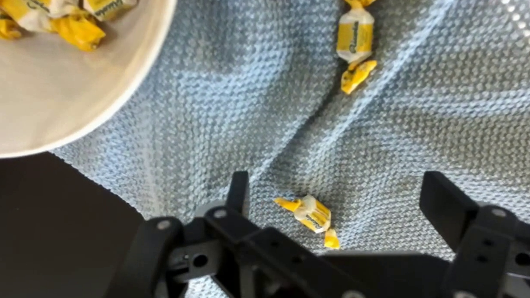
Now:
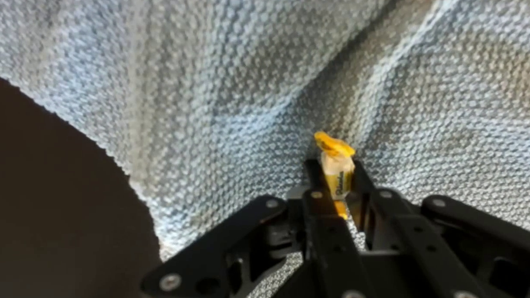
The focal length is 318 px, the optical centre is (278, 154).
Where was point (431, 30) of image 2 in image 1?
[366, 109]
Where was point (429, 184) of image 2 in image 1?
[387, 218]
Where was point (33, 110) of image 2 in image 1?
[87, 181]
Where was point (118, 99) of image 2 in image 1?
[139, 177]
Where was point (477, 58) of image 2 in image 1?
[406, 127]
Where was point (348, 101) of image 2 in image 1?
[304, 166]
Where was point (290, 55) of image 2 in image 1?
[258, 139]
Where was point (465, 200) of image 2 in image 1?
[421, 230]
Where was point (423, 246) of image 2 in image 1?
on the gripper
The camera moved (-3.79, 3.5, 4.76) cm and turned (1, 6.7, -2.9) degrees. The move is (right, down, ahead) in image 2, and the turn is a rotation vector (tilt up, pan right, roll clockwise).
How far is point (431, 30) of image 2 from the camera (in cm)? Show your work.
Match in image 1: (366, 109)
Lens distortion: small
Corrected for the turn = (366, 109) rotated by (-1, -6.7, 2.9) degrees = (329, 119)
Shift in x = 329 - 431 = -102 px
Pixels from centre = 329 - 278 = 51 px
Depth = (focal length · move right - pixels from centre · move ahead) / shift = (318 · (-3.79) - 51 · 4.76) / (-102) = (-1205.22 - 242.76) / (-102) = -1447.98 / (-102) = 14.2 cm
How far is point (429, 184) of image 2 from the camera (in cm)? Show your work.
Match in image 1: (387, 218)
Lens distortion: small
Corrected for the turn = (387, 218) rotated by (-1, -6.7, 2.9) degrees = (344, 226)
Shift in x = 344 - 429 = -85 px
Pixels from centre = 344 - 278 = 66 px
Depth = (focal length · move right - pixels from centre · move ahead) / shift = (318 · (-3.79) - 66 · 4.76) / (-85) = (-1205.22 - 314.16) / (-85) = -1519.38 / (-85) = 17.9 cm
